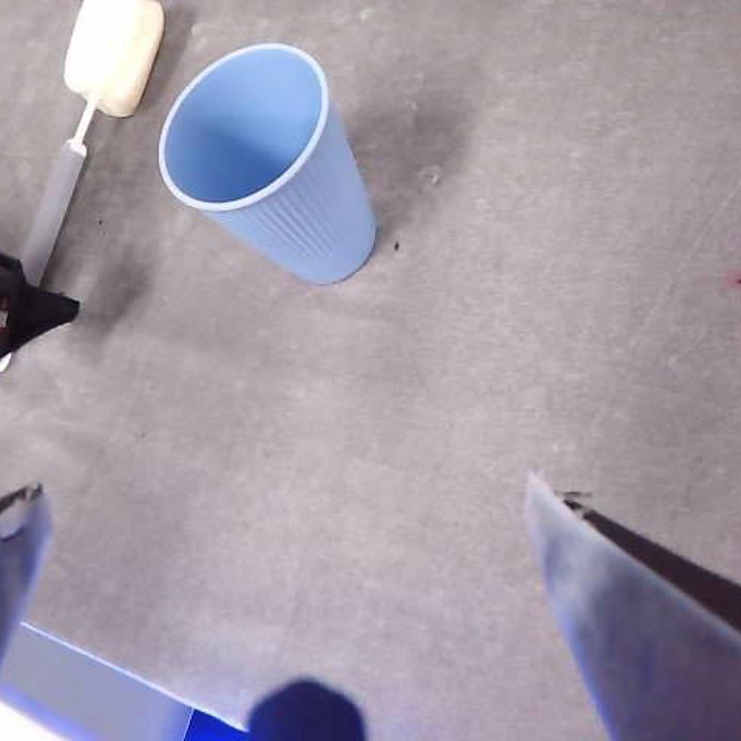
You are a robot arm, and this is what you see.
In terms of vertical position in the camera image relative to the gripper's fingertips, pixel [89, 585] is further down.
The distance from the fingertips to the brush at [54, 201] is 42.0 centimetres.
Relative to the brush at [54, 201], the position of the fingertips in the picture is lower.
